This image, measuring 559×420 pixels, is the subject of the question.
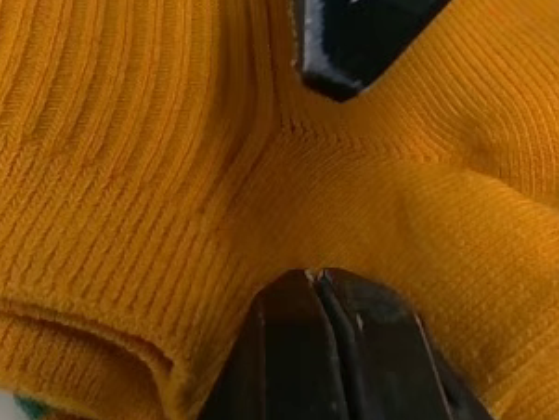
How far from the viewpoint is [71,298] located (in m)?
0.085

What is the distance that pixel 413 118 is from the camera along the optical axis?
0.103m

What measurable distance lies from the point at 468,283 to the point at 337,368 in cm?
2.7

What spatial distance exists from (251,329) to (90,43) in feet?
0.149

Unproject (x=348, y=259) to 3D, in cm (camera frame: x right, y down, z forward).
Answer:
(0.9, 0.7, 9.8)

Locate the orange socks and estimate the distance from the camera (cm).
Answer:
[398, 151], 10.3 cm

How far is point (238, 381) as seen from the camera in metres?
0.070

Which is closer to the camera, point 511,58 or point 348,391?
point 348,391

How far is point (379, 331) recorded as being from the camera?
0.075m

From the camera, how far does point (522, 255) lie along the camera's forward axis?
87 mm

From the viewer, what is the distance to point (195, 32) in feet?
0.340

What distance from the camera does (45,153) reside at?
9.0 cm

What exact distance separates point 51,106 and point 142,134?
12 mm

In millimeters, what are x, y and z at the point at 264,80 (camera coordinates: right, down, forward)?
(-2, -19, 106)

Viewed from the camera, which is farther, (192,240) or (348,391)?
(192,240)

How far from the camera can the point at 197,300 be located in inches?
3.61
